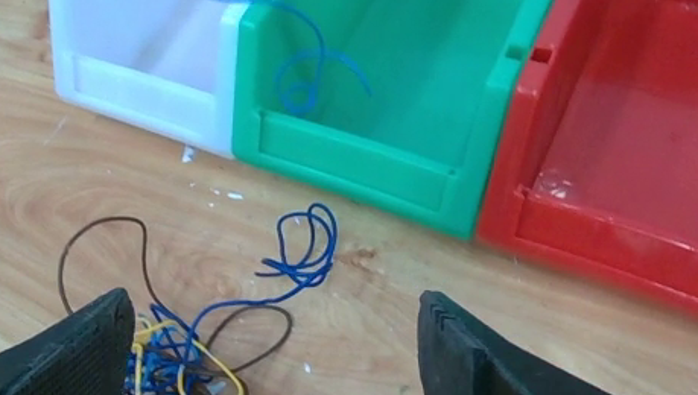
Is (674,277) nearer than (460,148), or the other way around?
(674,277)

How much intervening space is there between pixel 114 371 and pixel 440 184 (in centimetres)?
17.4

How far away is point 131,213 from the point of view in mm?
347

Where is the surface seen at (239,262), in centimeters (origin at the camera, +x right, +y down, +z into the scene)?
(-5.5, 3.2, 32.1)

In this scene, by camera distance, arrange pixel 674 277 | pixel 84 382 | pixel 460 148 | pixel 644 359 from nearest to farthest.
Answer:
1. pixel 84 382
2. pixel 674 277
3. pixel 644 359
4. pixel 460 148

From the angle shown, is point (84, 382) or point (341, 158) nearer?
point (84, 382)

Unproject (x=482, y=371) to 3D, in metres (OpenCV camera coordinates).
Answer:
(0.020, 0.026, 0.098)

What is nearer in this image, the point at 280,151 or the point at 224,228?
the point at 280,151

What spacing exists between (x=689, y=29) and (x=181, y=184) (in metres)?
0.268

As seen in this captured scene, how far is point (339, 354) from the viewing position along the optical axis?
0.290 m

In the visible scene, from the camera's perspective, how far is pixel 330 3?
335 millimetres

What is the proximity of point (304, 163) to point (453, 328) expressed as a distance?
0.190 metres

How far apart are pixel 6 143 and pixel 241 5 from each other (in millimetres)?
195

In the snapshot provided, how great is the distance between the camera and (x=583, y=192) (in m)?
0.302

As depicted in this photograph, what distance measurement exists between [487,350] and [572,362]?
0.185m

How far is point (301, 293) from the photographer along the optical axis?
30.7 cm

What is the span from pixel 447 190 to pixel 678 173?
11.0 centimetres

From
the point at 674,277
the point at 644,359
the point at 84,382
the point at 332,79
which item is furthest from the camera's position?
the point at 332,79

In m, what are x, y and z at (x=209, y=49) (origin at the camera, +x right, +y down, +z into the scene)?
(-0.084, -0.088, 0.390)

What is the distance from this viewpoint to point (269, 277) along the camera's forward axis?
314mm

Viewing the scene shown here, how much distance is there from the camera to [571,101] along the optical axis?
1.068ft

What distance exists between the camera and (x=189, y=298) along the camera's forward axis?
316mm

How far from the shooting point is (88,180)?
0.363 m
